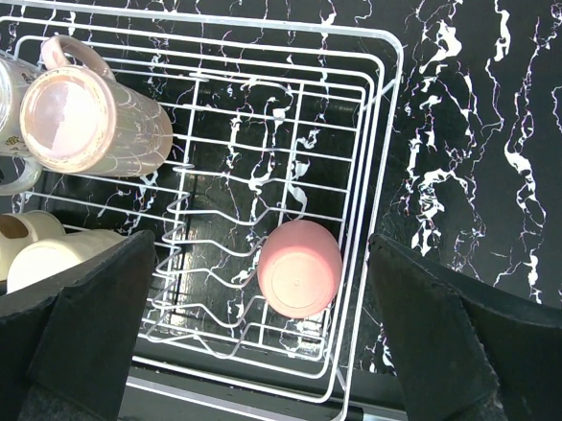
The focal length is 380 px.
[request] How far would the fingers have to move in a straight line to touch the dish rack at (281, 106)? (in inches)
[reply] 11.1 inches from the fingertips.
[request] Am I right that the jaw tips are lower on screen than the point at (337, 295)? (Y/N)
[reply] N.
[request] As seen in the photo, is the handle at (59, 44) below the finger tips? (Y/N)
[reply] N.
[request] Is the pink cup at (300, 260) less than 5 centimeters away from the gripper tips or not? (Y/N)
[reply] N
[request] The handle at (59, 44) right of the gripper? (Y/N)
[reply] N
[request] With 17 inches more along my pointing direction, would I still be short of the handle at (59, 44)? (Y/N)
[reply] N
